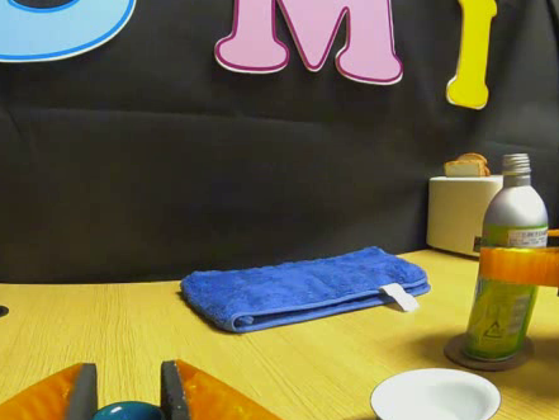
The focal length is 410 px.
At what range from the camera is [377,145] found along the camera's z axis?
0.732 metres

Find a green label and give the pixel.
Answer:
[503, 315]

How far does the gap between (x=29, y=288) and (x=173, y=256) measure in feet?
0.753

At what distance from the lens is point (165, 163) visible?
55.4 cm

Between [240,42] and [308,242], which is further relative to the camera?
[308,242]

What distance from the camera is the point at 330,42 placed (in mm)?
611

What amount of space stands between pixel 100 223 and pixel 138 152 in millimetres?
131

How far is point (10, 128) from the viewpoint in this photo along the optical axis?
431 millimetres

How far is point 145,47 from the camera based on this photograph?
1.582ft

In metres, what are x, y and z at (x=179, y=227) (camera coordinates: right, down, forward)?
(-0.150, 0.031, 0.601)

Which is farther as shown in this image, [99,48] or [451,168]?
[451,168]

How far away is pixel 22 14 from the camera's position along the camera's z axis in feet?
1.255

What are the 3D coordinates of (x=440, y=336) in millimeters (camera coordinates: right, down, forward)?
(190, 154, 408)

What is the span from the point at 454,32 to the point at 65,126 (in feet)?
2.599

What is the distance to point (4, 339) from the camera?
331mm

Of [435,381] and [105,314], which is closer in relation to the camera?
[435,381]

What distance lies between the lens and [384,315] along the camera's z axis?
19.43 inches

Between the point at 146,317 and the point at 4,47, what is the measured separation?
0.438m
